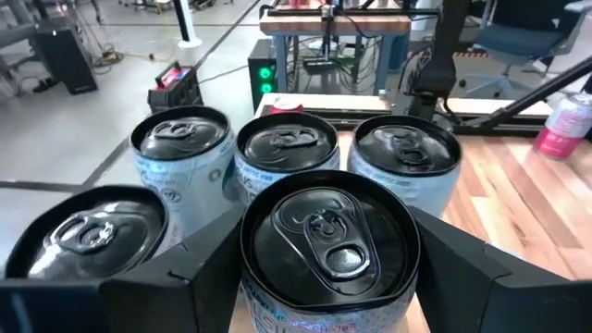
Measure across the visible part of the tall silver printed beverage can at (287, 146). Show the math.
Physical size: about 5.6 cm
Edge pixels: (237, 167), (334, 128)
Size in pixels = sqrt((334 - 237)^2 + (167 - 128)^2) = 105 px
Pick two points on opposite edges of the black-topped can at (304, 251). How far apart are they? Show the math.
Physical size: about 5.3 cm
Edge pixels: (242, 251), (419, 251)
Size in pixels = 419 - 242 = 177 px
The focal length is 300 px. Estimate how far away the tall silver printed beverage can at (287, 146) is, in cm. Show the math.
Distance from the camera = focal length * physical size / size in pixels = 300 * 5.6 / 105 = 16.0 cm
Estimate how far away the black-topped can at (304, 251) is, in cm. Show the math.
Distance from the camera = focal length * physical size / size in pixels = 300 * 5.3 / 177 = 9.0 cm
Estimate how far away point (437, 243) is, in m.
0.079
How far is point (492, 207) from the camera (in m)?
0.520
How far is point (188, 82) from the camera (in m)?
2.228
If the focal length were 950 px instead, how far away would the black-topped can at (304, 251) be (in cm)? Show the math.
Distance from the camera = focal length * physical size / size in pixels = 950 * 5.3 / 177 = 28.4 cm
